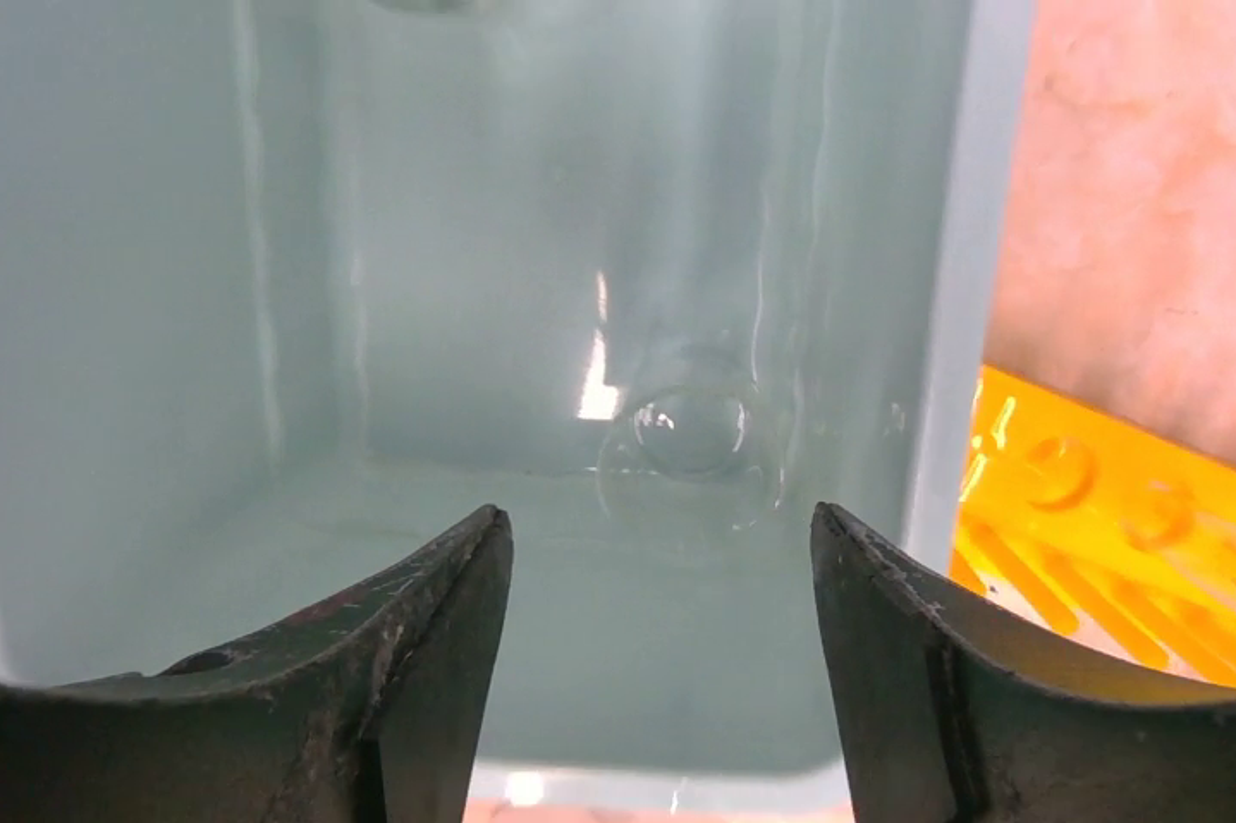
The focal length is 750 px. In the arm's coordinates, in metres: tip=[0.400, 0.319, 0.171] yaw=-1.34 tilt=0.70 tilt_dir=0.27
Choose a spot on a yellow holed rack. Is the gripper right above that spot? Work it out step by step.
Yellow holed rack: at (1183, 567)
Going straight down, the gripper lands at: (678, 408)
Offset right in the picture ≈ 0.143 m
Offset up in the picture ≈ -0.030 m
Picture right, in the arm's axes = (cos(yaw), sin(yaw)) = (cos(-1.34), sin(-1.34)) = (0.229, -0.973)
Picture up, in the arm's axes = (-sin(yaw), cos(yaw)) = (0.973, 0.229)
Move = offset right × picture right + offset up × picture up = 0.143 × (0.229, -0.973) + (-0.030) × (0.973, 0.229) = (0.004, -0.146) m
Goal = tip + move = (0.400, 0.319) + (0.004, -0.146) = (0.404, 0.173) m
Distance to move = √(0.004² + (-0.146)²) = 0.146 m
Lined up (within 0.02 m)? 0.146 ≥ 0.02, so no
